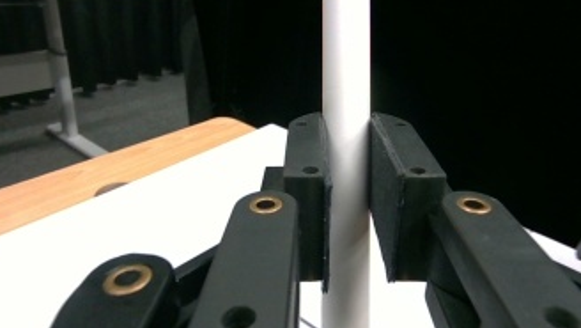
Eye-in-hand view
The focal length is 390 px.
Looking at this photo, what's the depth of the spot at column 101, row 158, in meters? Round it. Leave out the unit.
0.5
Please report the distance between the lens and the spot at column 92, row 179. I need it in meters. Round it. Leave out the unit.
0.4
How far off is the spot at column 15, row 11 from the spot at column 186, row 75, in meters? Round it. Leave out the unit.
0.9
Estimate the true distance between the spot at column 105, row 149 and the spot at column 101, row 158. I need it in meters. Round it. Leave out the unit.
1.3
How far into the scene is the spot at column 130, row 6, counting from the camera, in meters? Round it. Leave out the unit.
2.2
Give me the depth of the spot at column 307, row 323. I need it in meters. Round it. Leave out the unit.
0.3
